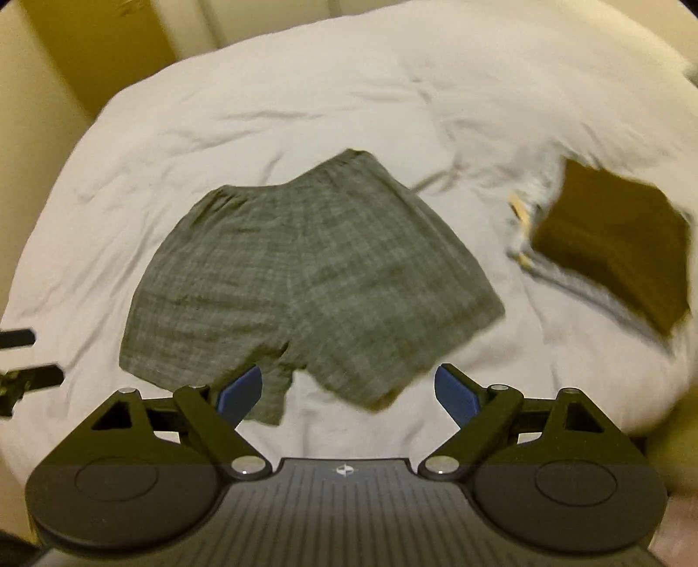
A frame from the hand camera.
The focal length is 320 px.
Estimate how far from the lens the folded brown garment at (611, 244) is. Answer: About 330 mm.
Determine whether the white duvet at (261, 96) is located at a distance greater than 1200 mm from the camera. Return a boolean. Answer: False
What's the depth of point (499, 471) in this frame? Answer: About 52 mm.
Depth reading at point (251, 468)? Answer: About 55 mm.
How much more distant than point (482, 430) is point (347, 249)? Answer: About 353 mm.
How far into the scene is point (175, 139), counting from the camera? Answer: About 607 mm.
